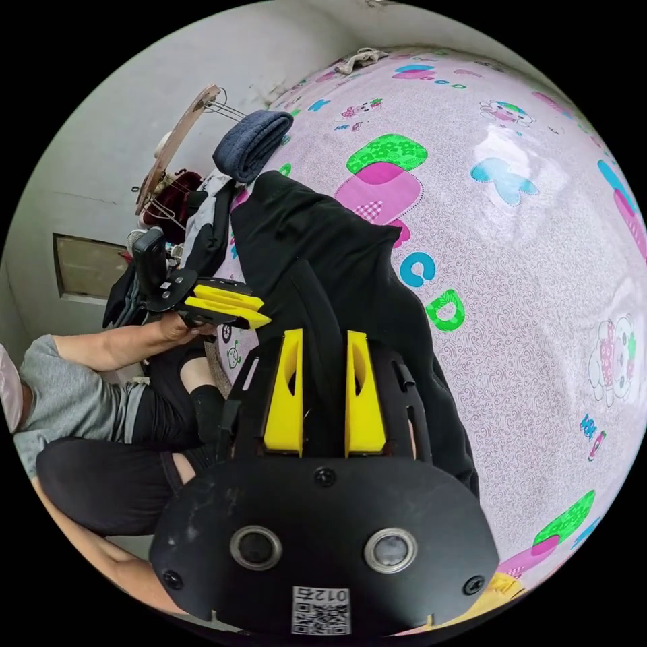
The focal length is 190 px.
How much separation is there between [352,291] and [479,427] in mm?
452

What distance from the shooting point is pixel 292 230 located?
0.58 meters

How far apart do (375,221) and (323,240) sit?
18.4cm

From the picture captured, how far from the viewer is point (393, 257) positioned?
0.48 metres

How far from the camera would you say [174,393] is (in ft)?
2.65

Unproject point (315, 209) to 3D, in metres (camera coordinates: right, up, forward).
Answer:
(-0.030, 0.371, 0.514)

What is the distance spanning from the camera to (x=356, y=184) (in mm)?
570

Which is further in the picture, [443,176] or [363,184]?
[363,184]

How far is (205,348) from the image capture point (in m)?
0.95

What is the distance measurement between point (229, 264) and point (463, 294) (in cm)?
115.9

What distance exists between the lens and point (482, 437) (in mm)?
314

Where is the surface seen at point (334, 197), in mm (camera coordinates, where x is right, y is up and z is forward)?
(35, 505, 618)

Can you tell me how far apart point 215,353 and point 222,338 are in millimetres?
100

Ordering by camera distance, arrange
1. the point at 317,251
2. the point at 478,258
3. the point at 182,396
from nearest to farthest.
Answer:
the point at 478,258
the point at 317,251
the point at 182,396

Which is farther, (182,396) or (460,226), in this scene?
(182,396)

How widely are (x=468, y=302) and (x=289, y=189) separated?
690 mm

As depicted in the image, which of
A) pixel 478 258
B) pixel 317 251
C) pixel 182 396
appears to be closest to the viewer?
pixel 478 258

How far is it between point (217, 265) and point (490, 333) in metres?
1.38

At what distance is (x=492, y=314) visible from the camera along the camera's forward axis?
1.097 ft

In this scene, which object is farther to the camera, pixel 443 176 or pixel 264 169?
pixel 264 169

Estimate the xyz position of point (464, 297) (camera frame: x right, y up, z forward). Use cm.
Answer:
(33.0, 7.8, 37.5)

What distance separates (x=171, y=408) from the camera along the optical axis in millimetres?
761

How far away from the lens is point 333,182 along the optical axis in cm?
63.2
